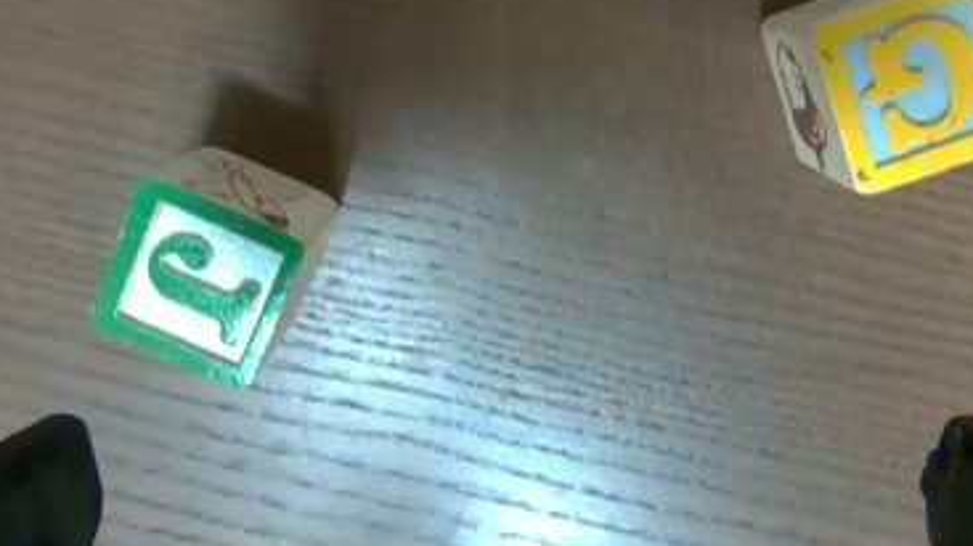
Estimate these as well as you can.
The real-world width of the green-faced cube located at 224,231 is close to 1.2 inches.
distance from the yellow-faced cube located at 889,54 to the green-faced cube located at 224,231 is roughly 4.4 inches
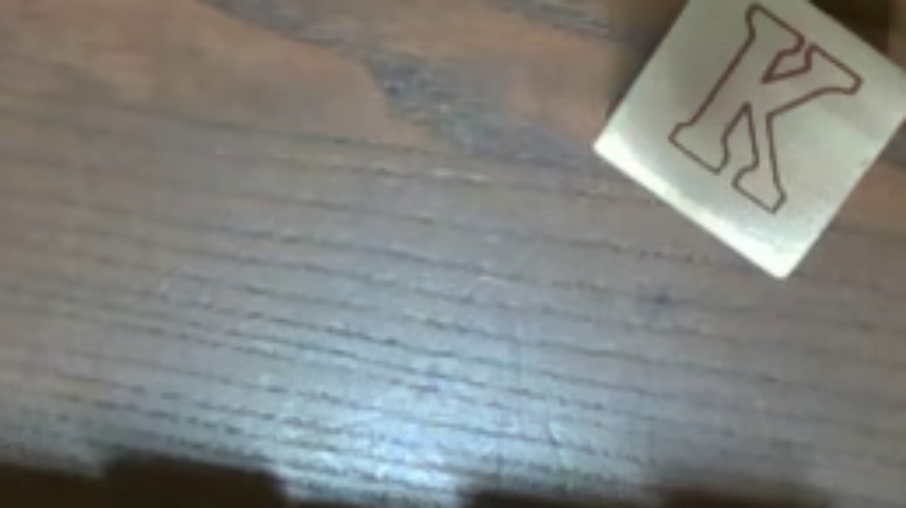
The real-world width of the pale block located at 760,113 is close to 1.2 inches.
